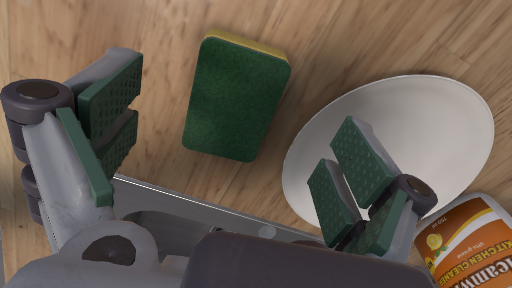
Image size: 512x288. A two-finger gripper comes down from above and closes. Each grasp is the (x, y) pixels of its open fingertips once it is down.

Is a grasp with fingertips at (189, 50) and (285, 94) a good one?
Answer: Yes

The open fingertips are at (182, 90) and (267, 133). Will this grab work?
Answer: Yes

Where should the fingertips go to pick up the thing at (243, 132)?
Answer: [[181, 81], [281, 109]]

